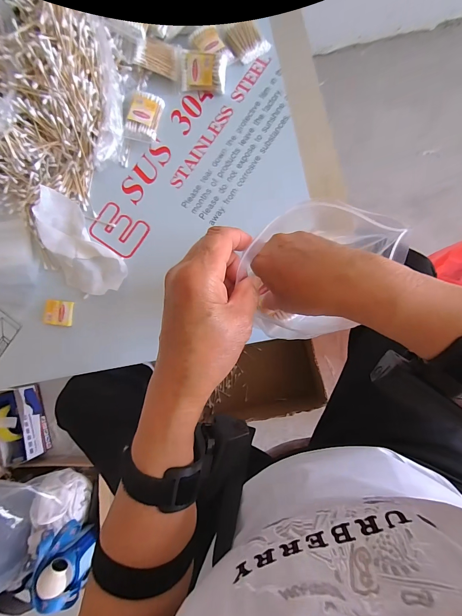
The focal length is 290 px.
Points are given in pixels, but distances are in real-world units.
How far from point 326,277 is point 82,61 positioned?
20.16 inches

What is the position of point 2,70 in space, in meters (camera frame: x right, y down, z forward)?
(-0.342, -0.354, 0.439)

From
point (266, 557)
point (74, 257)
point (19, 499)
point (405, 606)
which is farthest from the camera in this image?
point (19, 499)

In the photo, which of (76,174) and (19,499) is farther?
(19,499)

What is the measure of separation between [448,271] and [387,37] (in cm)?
78.0

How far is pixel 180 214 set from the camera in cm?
49.2

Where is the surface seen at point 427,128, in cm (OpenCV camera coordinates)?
(62.0, -56.9, 93.2)

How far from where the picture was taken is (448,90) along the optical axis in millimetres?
925

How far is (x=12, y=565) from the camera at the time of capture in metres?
0.73

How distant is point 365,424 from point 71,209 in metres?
0.55

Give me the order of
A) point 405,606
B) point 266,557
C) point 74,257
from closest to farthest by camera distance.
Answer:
point 405,606 → point 266,557 → point 74,257

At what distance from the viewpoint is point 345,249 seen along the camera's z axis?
0.23 m

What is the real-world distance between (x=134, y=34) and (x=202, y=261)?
0.51 metres

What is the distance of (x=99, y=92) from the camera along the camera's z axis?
0.47 meters

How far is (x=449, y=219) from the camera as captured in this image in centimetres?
91.4

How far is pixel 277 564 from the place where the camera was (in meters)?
0.17

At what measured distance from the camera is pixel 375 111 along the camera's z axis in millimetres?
920

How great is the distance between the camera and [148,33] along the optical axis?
1.560 feet

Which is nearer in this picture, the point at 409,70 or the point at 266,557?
the point at 266,557

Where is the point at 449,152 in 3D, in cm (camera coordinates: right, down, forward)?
(68.7, -49.1, 92.8)

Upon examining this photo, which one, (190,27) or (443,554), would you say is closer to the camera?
(443,554)

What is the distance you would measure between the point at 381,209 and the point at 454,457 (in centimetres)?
76.7

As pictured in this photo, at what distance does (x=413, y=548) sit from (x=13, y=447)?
3.369 feet
